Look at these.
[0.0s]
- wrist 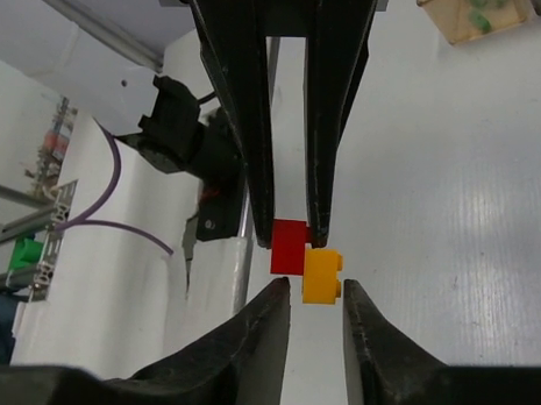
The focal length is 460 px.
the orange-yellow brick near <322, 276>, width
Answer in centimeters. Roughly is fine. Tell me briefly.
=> The orange-yellow brick near <322, 276> is roughly 1 centimeter across.
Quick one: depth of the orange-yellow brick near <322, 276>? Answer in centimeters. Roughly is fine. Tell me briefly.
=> The z-distance from the camera to the orange-yellow brick near <322, 276> is 13 centimeters.
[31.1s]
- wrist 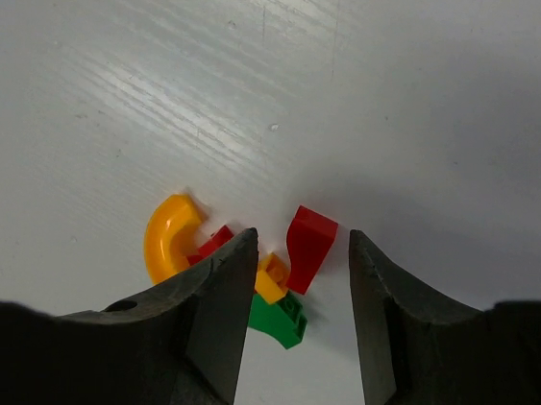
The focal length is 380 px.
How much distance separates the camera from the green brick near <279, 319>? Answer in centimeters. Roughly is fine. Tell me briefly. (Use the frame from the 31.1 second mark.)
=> Seen from the camera, the green brick near <279, 319> lies at a depth of 17 centimeters.
